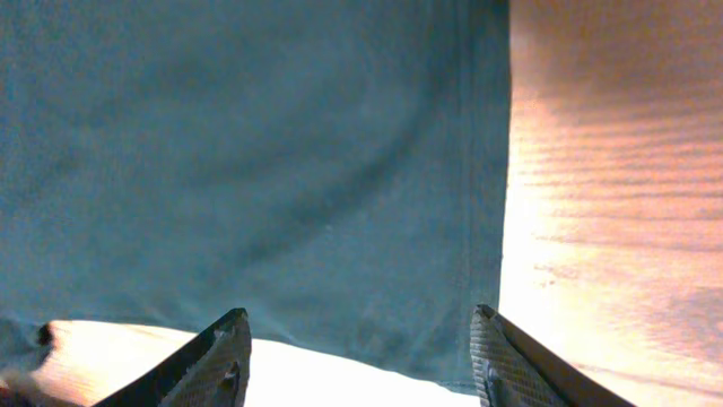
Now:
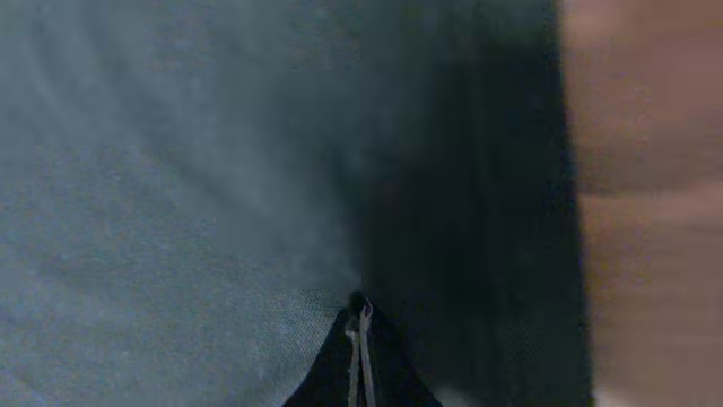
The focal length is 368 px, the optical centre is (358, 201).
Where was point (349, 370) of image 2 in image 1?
on the gripper
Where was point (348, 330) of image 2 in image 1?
on the gripper
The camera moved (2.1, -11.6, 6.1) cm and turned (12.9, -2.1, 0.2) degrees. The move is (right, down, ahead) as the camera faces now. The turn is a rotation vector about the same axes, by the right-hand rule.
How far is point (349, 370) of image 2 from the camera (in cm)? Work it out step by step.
In image 1: it moves with the camera, so can't triangulate
Estimated depth ≈ 6.3 cm
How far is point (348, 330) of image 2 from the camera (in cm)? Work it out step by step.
In image 1: it moves with the camera, so can't triangulate
Estimated depth ≈ 7.9 cm
